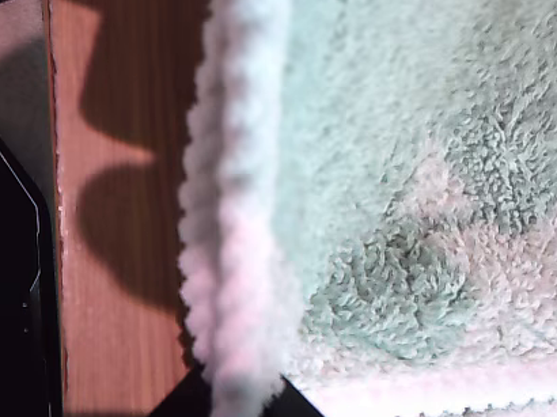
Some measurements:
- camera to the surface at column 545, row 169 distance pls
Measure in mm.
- 178mm.
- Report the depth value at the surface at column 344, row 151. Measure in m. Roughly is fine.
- 0.16m.
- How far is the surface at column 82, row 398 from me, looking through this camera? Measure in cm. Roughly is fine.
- 13cm.
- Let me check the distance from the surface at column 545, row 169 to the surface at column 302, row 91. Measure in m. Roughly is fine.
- 0.07m.
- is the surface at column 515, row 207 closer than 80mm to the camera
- No.
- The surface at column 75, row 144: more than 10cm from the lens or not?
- Yes.
